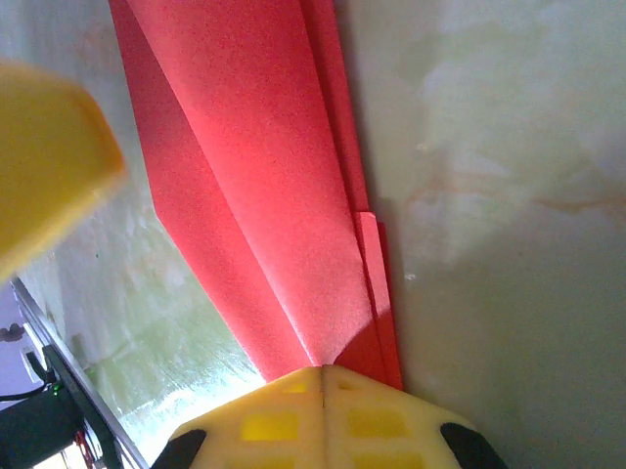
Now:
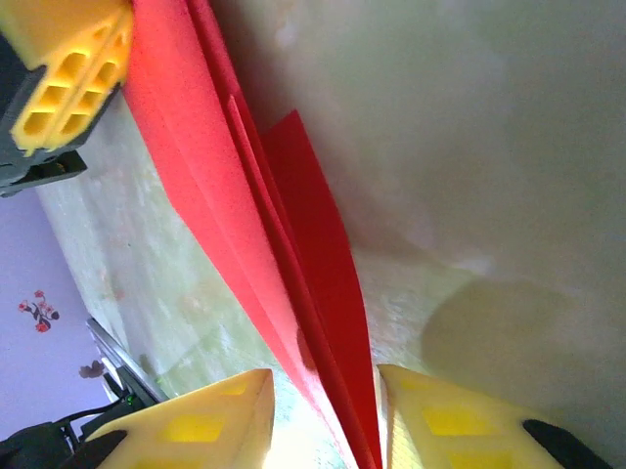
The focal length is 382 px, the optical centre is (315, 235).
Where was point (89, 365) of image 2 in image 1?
[7, 328]
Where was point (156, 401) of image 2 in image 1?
[89, 398]
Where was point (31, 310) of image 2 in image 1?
out of view
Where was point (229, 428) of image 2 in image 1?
on the gripper
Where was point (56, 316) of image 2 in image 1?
out of view
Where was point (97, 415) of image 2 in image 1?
[13, 402]
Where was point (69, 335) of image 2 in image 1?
out of view
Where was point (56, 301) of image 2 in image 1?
out of view
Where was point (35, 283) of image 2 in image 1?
out of view
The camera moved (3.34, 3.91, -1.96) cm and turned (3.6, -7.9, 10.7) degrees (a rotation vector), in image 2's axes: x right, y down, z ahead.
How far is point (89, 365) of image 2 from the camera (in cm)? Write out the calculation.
In image 1: (7, 328)
Lens distortion: small
Corrected for the turn = (7, 328) rotated by (-3.6, 7.9, -10.7) degrees = (103, 392)
Disparity in y = 392 - 365 = 27 px
Pixels from centre = 392 - 235 = 157 px
Depth = (focal length × move down - pixels from centre × move ahead) / disparity = (382 × 3.91 - 157 × (-1.96)) / 27 = (1493.62 - (-307.72)) / 27 = 1801.34 / 27 = 66.7 cm
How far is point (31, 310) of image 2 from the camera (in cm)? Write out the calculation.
In image 1: out of view, so can't triangulate
Depth ≈ 60.5 cm
